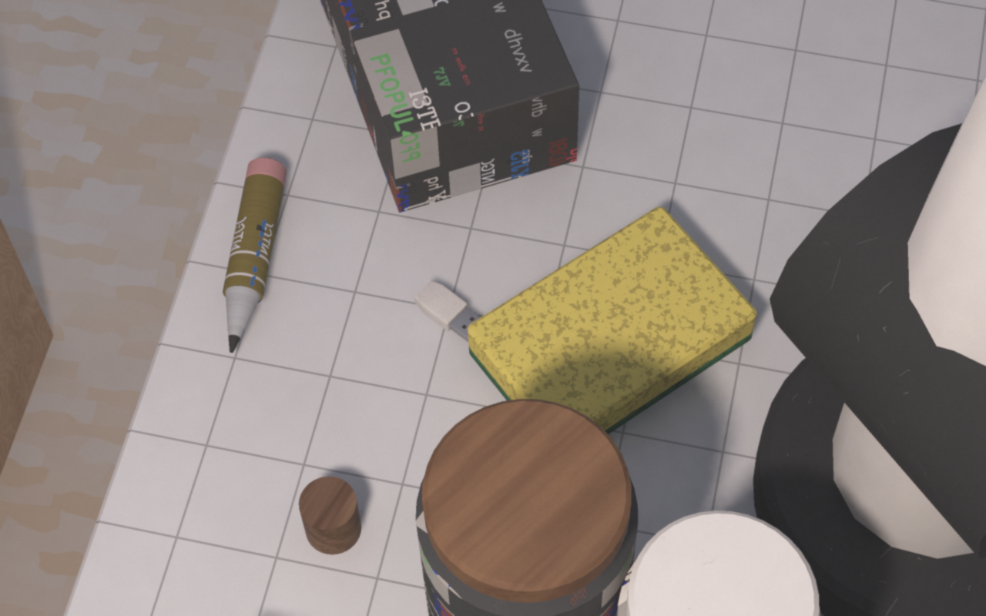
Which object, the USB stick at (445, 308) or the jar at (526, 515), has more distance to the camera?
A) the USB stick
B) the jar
A)

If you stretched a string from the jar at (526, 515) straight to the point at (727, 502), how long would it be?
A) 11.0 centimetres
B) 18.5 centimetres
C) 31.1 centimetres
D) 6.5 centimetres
B)

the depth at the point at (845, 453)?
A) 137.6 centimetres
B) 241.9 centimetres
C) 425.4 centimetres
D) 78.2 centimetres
D)

